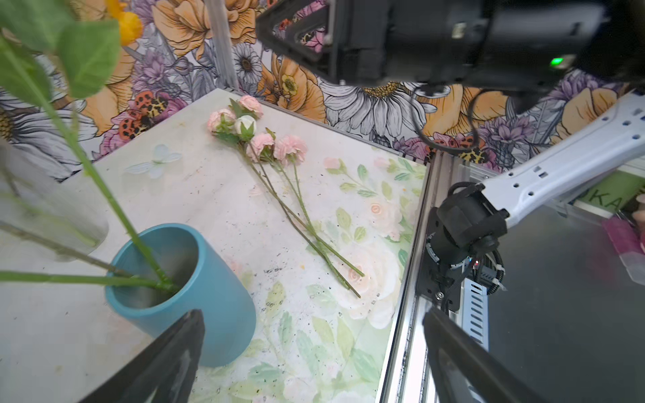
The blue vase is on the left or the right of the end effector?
Left.
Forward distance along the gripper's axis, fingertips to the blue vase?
8 centimeters.
